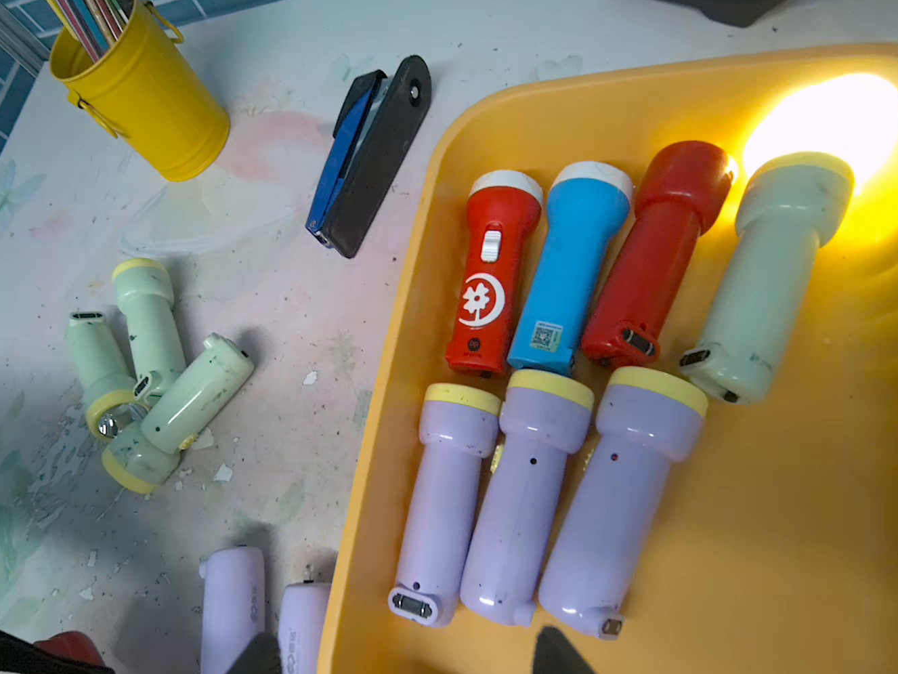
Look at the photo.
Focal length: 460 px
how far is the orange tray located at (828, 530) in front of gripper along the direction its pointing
0.105 meters
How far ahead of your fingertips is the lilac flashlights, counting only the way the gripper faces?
0.129 meters
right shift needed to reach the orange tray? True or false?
true
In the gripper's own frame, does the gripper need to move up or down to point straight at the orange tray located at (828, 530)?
down
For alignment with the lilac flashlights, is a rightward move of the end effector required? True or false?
false
